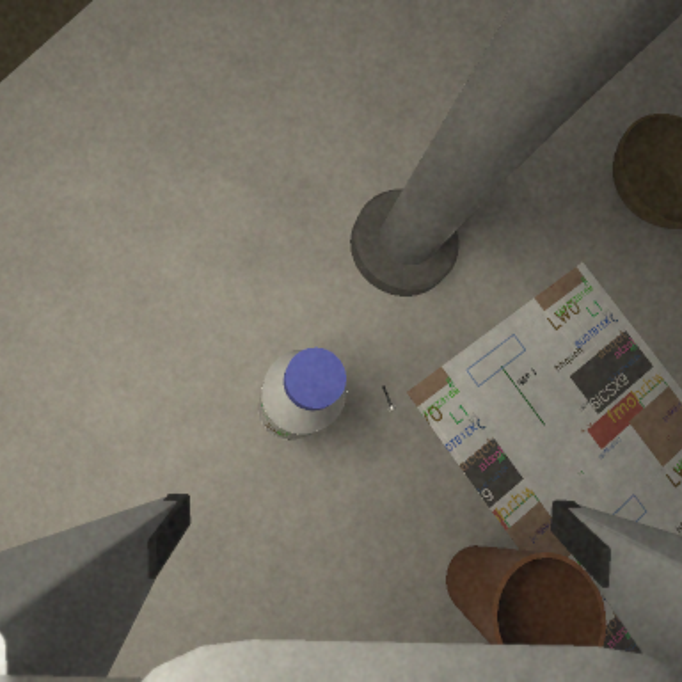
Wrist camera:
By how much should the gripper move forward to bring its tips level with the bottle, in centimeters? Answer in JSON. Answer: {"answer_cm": 10.9}
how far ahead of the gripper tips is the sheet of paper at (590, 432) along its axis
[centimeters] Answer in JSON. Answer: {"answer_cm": 29.0}
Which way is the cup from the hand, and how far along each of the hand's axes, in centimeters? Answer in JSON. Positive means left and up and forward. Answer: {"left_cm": -12.6, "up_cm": -15.3, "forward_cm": 21.1}
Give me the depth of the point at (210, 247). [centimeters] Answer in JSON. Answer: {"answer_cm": 41.6}
